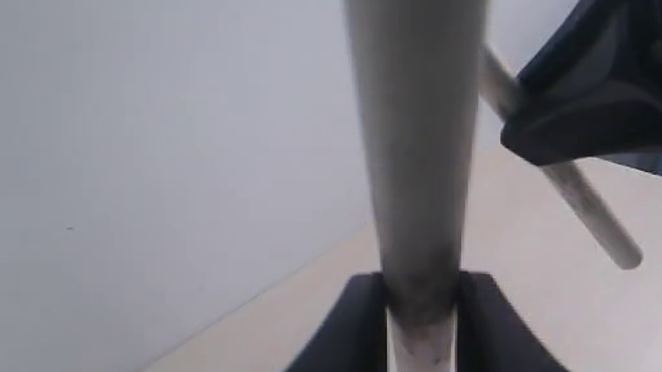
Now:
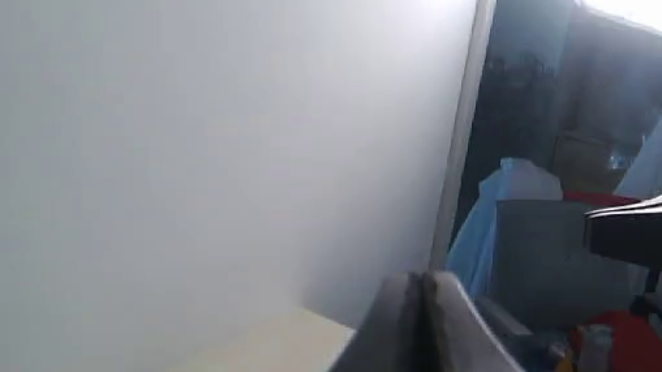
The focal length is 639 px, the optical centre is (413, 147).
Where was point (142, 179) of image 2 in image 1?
[304, 4]
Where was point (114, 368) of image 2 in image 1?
[321, 230]
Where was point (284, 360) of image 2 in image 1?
[507, 203]
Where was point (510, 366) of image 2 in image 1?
on the gripper
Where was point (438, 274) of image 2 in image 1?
on the gripper
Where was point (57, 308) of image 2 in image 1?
[244, 174]
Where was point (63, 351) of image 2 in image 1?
[262, 220]
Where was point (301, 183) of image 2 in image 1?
out of view
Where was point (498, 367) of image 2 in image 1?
on the gripper
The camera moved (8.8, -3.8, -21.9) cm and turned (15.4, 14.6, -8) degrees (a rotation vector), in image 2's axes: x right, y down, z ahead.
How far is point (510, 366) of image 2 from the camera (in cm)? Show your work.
In image 1: it moves with the camera, so can't triangulate
Depth ≈ 8.4 cm
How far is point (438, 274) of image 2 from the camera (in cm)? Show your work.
In image 1: it moves with the camera, so can't triangulate
Depth ≈ 11.3 cm
